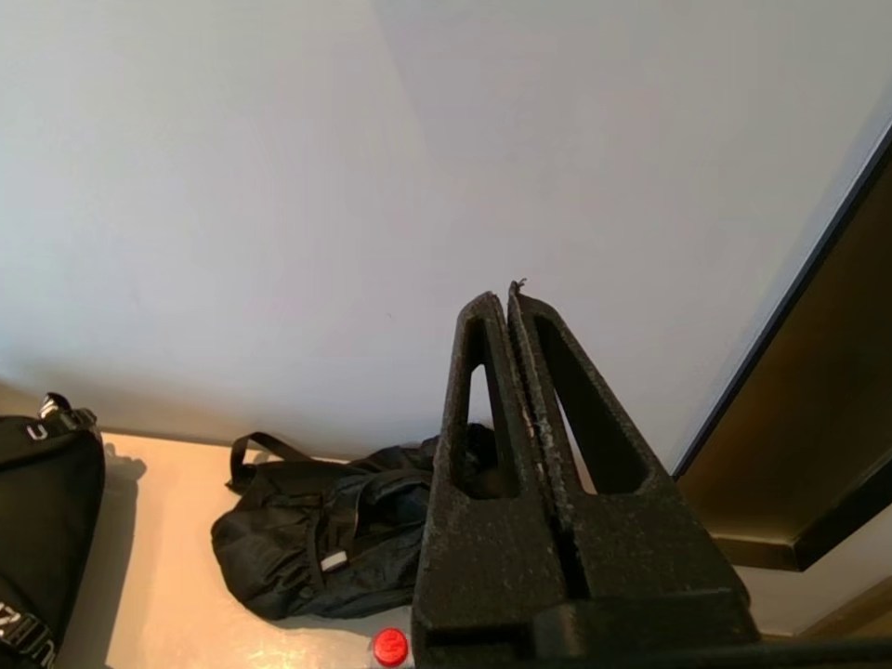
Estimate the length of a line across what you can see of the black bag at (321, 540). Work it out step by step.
Real span ≈ 21.6 cm
Opposite edges: (320, 615), (324, 461)
Apparent span = √((324 − 320)² + (615 − 461)²) = 154 px
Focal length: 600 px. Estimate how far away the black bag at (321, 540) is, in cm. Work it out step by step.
Depth = focal length × real span ÷ apparent span = 600 × 21.6 ÷ 154 = 84.2 cm
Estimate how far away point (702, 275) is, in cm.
61.9
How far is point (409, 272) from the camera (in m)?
0.663
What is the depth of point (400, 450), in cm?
90.7
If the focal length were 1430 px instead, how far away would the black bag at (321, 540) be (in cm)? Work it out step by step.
Depth = focal length × real span ÷ apparent span = 1430 × 21.6 ÷ 154 = 200.6 cm
